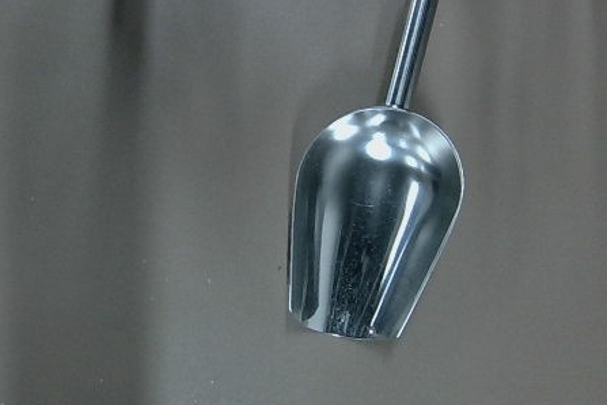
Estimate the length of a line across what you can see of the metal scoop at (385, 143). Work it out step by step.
Actual size ≈ 8.1 cm
Endpoints: (337, 120), (462, 180)
Apparent size = sqrt((462 - 337)^2 + (180 - 120)^2) = 139 px
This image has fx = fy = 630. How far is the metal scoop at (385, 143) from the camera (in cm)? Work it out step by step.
Depth = focal length * actual size / apparent size = 630 * 8.1 / 139 = 36.7 cm
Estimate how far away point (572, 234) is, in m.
0.407
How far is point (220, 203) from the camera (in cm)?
40.7
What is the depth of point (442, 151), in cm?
36.5
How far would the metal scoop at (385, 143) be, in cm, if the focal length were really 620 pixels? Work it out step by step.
Depth = focal length * actual size / apparent size = 620 * 8.1 / 139 = 36.1 cm
